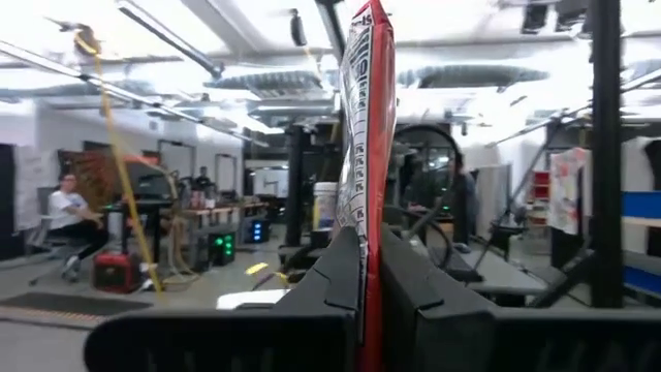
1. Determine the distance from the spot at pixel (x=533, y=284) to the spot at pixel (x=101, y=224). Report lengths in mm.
The distance is about 4788 mm.
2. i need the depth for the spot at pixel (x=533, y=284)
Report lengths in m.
Its depth is about 0.947 m.
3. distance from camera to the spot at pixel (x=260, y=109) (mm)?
I'd estimate 5433 mm.
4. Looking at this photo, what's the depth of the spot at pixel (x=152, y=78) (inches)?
Looks like 193.7 in.
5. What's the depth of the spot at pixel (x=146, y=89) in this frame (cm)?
491.2 cm.
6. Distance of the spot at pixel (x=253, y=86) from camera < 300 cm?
nope
